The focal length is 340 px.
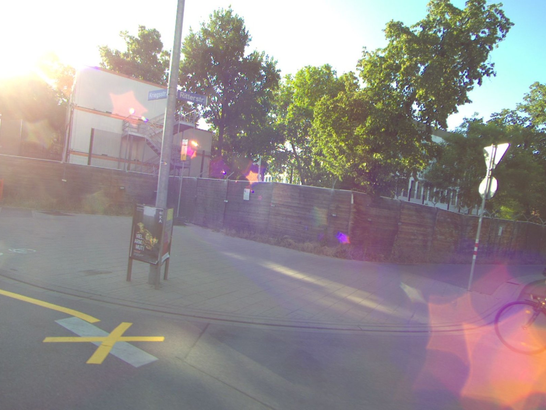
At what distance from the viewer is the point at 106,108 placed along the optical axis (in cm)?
2328

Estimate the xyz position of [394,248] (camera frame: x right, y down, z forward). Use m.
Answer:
(4.36, 1.50, 11.92)

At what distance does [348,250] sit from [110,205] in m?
12.2

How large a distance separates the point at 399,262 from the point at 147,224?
30.9ft

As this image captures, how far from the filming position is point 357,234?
1136 centimetres

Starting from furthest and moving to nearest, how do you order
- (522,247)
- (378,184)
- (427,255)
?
(522,247)
(427,255)
(378,184)

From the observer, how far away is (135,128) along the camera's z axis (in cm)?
2433

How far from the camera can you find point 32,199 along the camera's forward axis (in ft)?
50.5

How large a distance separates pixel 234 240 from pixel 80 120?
54.2ft

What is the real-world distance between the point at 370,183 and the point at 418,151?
2.20 m

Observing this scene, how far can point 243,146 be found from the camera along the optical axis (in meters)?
41.3

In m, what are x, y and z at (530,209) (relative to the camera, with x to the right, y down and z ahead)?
(21.13, 0.37, 27.02)

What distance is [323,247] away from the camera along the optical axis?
11.5 m

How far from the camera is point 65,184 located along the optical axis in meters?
16.0

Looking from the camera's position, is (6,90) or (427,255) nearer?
(427,255)

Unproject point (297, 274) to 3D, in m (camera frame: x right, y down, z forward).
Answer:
(0.57, 1.55, 7.71)

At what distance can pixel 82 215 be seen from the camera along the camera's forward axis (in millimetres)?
14783

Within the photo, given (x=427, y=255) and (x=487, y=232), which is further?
(x=487, y=232)

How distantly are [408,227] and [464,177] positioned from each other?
25.9 feet

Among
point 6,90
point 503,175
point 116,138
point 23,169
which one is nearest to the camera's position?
point 23,169

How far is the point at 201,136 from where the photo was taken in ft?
130

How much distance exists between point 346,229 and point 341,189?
190 centimetres

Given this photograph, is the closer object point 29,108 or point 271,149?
point 29,108
